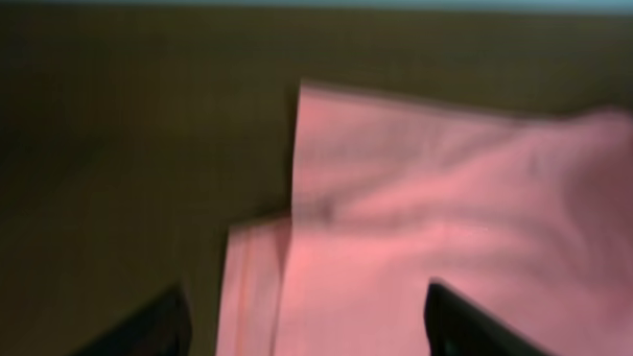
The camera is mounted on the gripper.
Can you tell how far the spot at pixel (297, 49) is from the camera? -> 34.5 cm
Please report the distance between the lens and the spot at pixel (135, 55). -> 31.9 cm
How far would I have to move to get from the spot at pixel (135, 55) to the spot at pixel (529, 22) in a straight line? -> 43.4 cm
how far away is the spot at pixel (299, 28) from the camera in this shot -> 35.3 cm
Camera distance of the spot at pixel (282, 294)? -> 27.2 cm
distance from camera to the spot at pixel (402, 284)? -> 28.7 cm
